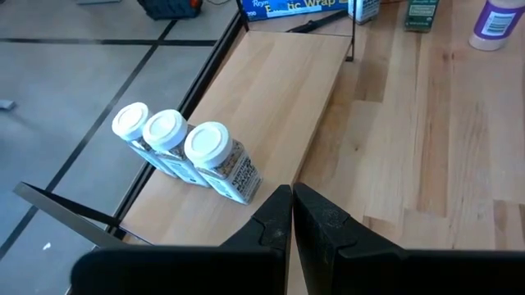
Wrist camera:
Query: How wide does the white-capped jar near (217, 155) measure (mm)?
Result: 51 mm
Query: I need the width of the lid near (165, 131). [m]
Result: 0.042 m
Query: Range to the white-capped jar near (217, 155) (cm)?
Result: 23.6 cm
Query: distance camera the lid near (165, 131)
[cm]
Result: 26.6 cm
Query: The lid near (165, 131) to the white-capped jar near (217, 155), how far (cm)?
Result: 6.9 cm
